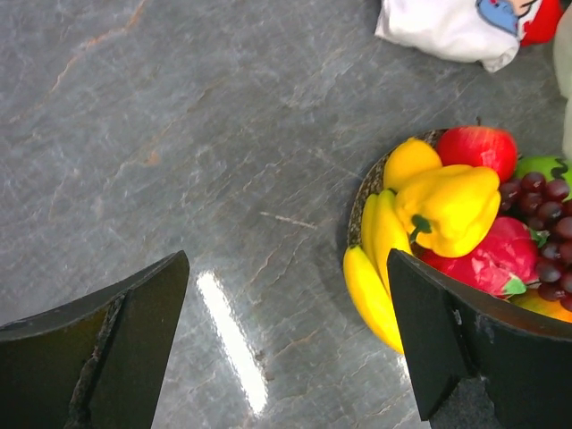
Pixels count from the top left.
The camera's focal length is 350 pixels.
What does the yellow pepper at x=448, y=205 measure across, in cm? Reply in plain English.
=> Maybe 9.0 centimeters.
which of the round speckled dish and the yellow pepper at x=448, y=205 does the camera see from farther away
Reply in plain English.
=> the round speckled dish
